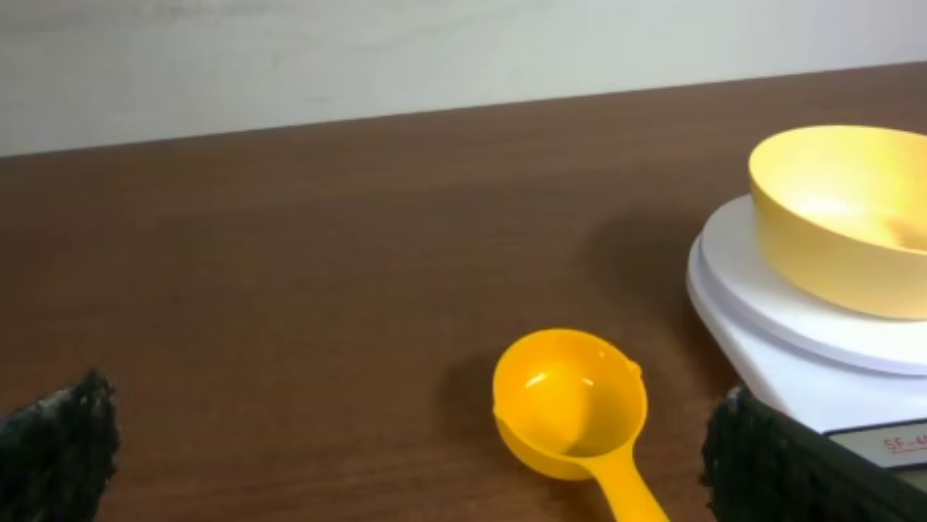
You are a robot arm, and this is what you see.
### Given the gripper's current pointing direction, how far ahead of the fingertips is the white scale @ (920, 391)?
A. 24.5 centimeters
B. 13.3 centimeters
B. 13.3 centimeters

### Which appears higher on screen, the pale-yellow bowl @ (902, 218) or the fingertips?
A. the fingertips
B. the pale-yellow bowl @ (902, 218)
B. the pale-yellow bowl @ (902, 218)

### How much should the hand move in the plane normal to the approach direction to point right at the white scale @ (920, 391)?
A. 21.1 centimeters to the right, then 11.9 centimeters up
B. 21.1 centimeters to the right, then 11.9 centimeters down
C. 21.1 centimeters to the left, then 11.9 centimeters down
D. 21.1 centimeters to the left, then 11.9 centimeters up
B. 21.1 centimeters to the right, then 11.9 centimeters down

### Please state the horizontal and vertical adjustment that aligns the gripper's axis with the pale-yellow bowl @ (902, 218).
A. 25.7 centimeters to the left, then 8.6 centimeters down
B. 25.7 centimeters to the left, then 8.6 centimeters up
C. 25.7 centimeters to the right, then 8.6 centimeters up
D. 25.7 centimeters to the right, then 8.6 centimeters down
D. 25.7 centimeters to the right, then 8.6 centimeters down

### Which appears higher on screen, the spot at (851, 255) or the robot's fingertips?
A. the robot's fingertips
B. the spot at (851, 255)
B. the spot at (851, 255)

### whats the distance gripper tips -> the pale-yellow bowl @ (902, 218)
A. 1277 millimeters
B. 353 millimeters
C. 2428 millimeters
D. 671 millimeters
B. 353 millimeters

